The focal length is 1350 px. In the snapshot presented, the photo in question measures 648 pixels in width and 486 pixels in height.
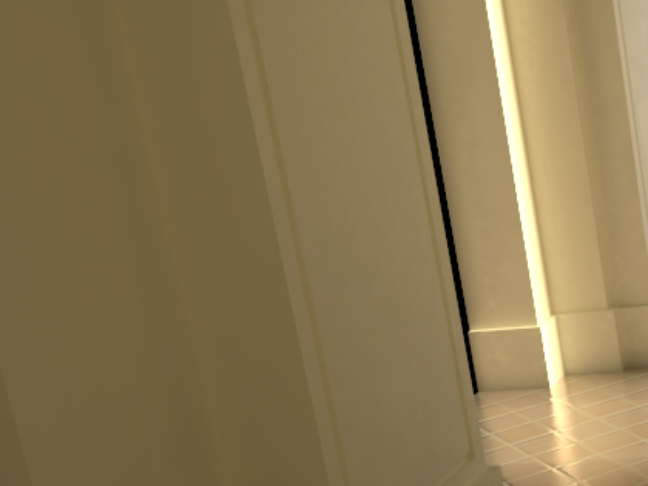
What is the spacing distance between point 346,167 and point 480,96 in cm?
360

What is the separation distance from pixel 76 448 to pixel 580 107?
524 cm

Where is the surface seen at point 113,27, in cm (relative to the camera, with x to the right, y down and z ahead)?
(-73, -75, 499)

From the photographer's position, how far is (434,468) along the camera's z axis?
5837mm

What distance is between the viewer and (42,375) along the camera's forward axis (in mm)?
4473

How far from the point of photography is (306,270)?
5.08m

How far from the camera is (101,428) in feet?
15.4

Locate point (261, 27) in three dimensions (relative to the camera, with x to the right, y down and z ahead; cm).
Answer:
(-21, -76, 498)

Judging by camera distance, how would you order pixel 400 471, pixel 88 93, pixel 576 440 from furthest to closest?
pixel 576 440 → pixel 400 471 → pixel 88 93

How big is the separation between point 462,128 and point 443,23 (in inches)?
26.5

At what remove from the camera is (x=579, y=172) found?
29.3 ft

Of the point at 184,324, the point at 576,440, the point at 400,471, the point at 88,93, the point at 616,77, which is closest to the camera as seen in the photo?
the point at 88,93

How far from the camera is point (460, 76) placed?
29.1 feet

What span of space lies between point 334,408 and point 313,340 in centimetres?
27

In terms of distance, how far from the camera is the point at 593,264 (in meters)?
9.02

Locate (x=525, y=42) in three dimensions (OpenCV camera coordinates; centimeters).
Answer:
(132, -131, 893)

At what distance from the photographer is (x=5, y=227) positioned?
4415mm

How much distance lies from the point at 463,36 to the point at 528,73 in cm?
52

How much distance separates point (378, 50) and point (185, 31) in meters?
1.10

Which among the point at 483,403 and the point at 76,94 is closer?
the point at 76,94

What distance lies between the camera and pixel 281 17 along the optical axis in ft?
16.8

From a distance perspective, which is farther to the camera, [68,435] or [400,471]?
[400,471]
